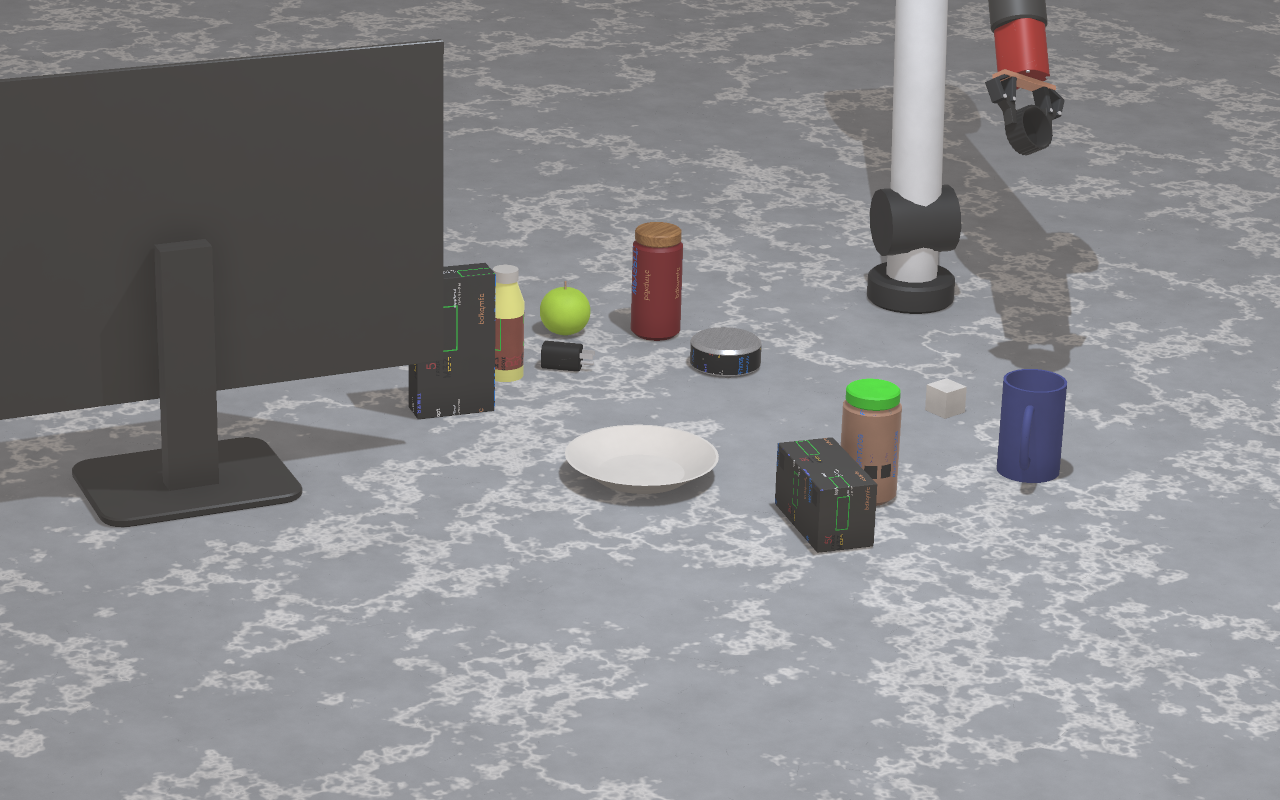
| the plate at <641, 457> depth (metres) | 3.34 |
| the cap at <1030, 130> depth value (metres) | 3.45 |
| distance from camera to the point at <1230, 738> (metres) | 2.78 |
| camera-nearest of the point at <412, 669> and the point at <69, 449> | point at <412, 669> |
